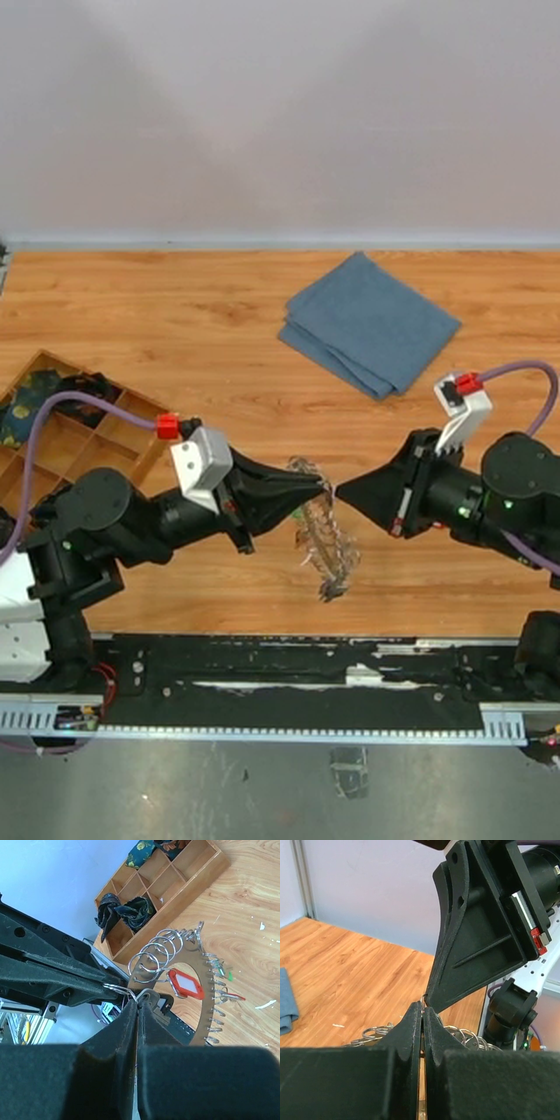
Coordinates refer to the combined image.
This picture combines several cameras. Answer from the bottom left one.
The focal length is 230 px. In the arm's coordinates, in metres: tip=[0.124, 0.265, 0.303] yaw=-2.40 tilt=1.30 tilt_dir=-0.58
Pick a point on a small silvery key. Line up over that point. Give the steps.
Small silvery key: pixel (149, 994)
Going straight down, the gripper lands at: (270, 1036)
Gap right in the image ≈ -0.003 m
Gap up in the image ≈ 0.013 m
Image right, in the arm's axes = (cos(yaw), sin(yaw)) = (cos(-2.40), sin(-2.40)) = (-0.737, -0.675)
Image up, in the arm's axes = (-sin(yaw), cos(yaw)) = (0.675, -0.737)
Move = gap right × image right + gap up × image up = -0.003 × (-0.737, -0.675) + 0.013 × (0.675, -0.737) = (0.011, -0.008) m
Goal = tip + move = (0.124, 0.265) + (0.011, -0.008) = (0.135, 0.257) m
Length of the move = √(0.011² + (-0.008)²) = 0.014 m
Lined up to begin with (within 0.02 m)? 0.014 < 0.02, so yes
